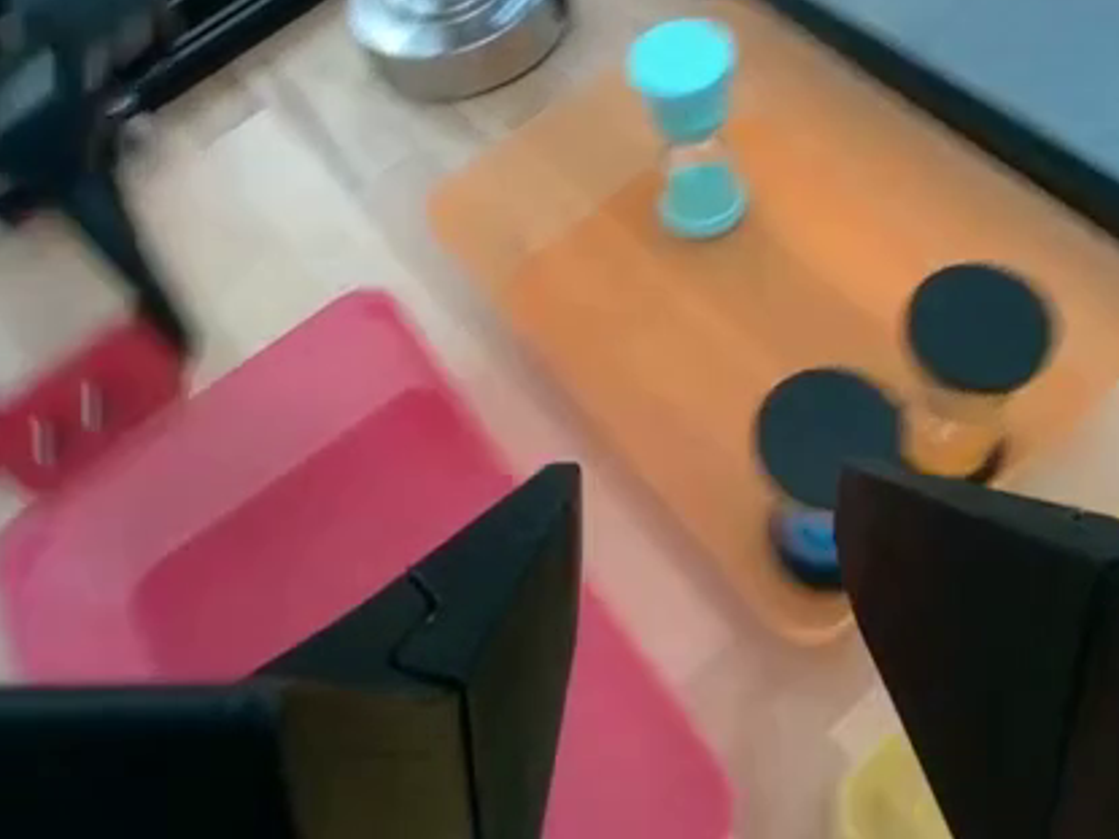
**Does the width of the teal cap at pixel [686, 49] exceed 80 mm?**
No

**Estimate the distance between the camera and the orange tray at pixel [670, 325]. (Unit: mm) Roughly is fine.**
Estimated at 415 mm.

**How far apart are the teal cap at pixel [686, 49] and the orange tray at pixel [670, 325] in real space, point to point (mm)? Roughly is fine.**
I'd say 124 mm.

